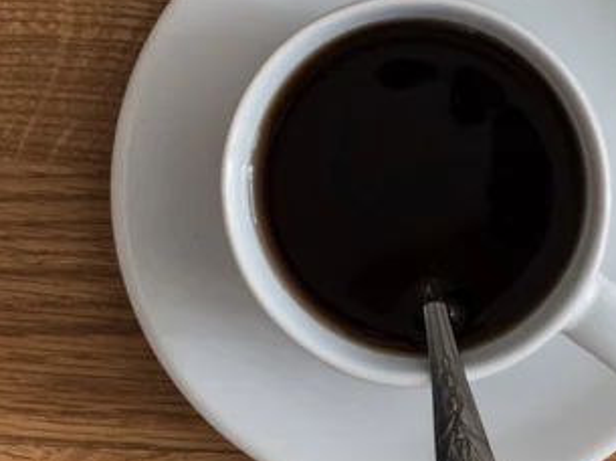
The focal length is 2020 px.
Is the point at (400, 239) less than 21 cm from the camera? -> no
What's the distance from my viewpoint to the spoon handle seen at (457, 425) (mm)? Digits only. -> 372
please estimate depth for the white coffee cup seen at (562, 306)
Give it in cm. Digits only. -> 37.8
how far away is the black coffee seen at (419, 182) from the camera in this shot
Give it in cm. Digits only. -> 40.7
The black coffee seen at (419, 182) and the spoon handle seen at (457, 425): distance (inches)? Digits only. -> 2.2
